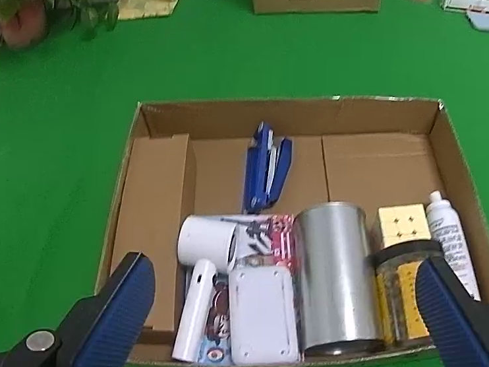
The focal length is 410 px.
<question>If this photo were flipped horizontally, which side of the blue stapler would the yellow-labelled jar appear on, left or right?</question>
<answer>left</answer>
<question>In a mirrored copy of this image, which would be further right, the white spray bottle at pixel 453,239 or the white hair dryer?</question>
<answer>the white hair dryer</answer>
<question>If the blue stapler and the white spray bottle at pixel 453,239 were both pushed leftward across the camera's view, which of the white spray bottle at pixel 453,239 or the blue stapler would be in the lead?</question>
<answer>the blue stapler</answer>
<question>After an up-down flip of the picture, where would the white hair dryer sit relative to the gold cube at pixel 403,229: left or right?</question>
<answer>left</answer>
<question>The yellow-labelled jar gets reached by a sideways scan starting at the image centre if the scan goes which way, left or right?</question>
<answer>right</answer>
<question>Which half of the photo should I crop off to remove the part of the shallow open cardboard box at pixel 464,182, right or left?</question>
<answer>right</answer>
